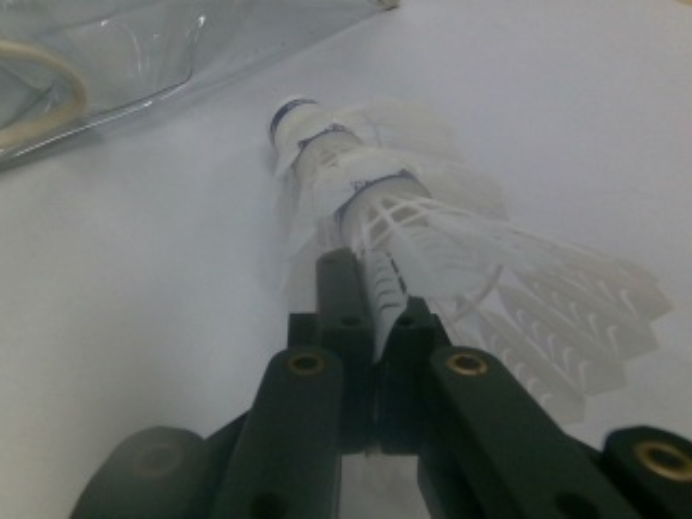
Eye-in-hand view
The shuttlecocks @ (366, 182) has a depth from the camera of 12.8 cm.
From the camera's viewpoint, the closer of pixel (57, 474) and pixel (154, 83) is pixel (57, 474).
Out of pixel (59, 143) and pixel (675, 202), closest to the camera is pixel (675, 202).
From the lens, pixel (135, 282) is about 16.2 cm away.
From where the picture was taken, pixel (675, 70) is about 22.5 cm away.
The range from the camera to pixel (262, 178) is 19.1 cm.
